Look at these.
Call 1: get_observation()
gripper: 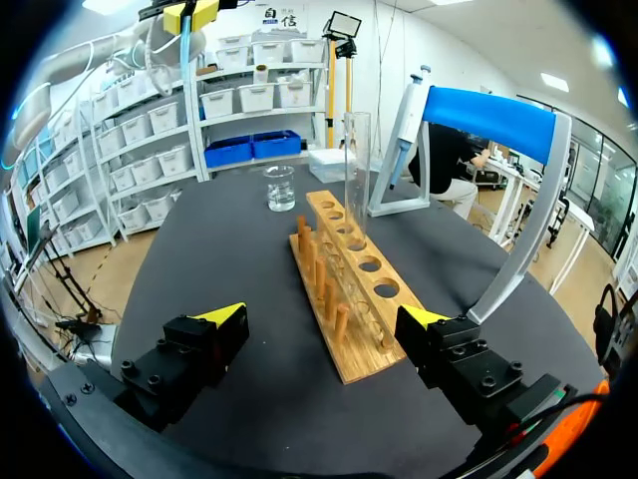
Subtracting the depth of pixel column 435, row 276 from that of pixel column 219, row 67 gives 37.5 in.
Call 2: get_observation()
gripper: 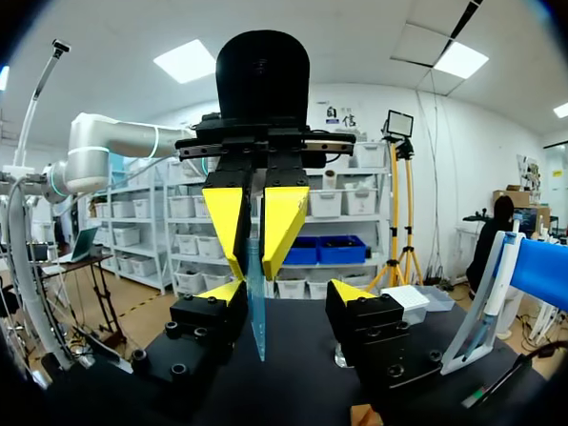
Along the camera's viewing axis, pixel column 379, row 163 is 64.6 in out.
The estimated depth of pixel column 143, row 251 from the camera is 84.8 in.
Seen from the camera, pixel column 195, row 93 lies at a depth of 87.4 in.
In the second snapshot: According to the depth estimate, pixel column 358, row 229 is 86.5 in from the camera.
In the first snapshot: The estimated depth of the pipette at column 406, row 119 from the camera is 11.0 in.
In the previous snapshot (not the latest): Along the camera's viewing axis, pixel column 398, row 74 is 79.8 in out.
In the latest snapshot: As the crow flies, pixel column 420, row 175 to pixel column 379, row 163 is 34.2 in.
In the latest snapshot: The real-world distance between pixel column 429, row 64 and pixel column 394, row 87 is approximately 27.1 in.
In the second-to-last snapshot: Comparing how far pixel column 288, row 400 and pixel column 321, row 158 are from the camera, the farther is pixel column 321, row 158.
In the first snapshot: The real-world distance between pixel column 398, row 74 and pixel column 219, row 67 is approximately 83.5 in.
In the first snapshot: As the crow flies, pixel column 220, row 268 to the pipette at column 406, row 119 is 14.7 in.
